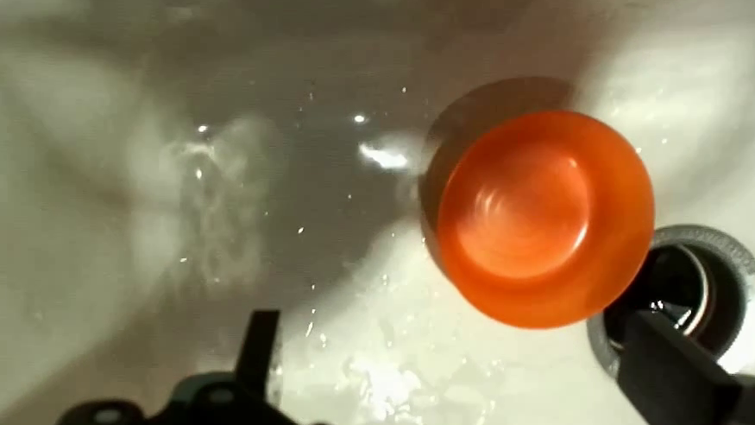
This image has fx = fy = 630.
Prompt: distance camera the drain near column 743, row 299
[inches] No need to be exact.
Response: It's roughly 15 in from the lens.

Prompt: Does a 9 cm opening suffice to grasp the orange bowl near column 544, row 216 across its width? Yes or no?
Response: no

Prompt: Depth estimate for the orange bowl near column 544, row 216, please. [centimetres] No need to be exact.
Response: 38 cm.

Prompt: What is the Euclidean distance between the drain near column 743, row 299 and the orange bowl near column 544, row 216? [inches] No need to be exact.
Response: Roughly 5 in.

